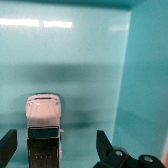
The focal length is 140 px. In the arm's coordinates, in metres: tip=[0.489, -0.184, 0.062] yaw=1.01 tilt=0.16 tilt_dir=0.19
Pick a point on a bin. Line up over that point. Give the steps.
Bin: pixel (136, 70)
Spot straight below the gripper: (56, 121)
Gap right in the image ≈ 0.112 m
Gap up in the image ≈ 0.070 m
Image right, in the arm's axes = (cos(yaw), sin(yaw)) = (cos(1.01), sin(1.01)) = (0.532, 0.847)
Image up, in the arm's axes = (-sin(yaw), cos(yaw)) = (-0.847, 0.532)
Move = gap right × image right + gap up × image up = 0.112 × (0.532, 0.847) + 0.070 × (-0.847, 0.532) = (0.000, 0.132) m
New position = tip + move = (0.489, -0.184) + (0.000, 0.132) = (0.489, -0.052) m
Distance to move = √(0.000² + 0.132²) = 0.132 m
Lined up before the move (within 0.02 m)? 0.132 ≥ 0.02, so no
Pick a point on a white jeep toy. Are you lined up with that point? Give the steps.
White jeep toy: pixel (43, 120)
Spot straight below the gripper: (56, 121)
Gap right in the image ≈ -0.020 m
Gap up in the image ≈ 0.003 m
Image right, in the arm's axes = (cos(yaw), sin(yaw)) = (cos(1.01), sin(1.01)) = (0.532, 0.847)
Image up, in the arm's axes = (-sin(yaw), cos(yaw)) = (-0.847, 0.532)
Move = gap right × image right + gap up × image up = -0.020 × (0.532, 0.847) + 0.003 × (-0.847, 0.532) = (-0.013, -0.015) m
New position = tip + move = (0.489, -0.184) + (-0.013, -0.015) = (0.476, -0.199) m
Distance to move = √((-0.013)² + (-0.015)²) = 0.01985 m
Lined up (within 0.02 m)? 0.01985 < 0.02, so yes
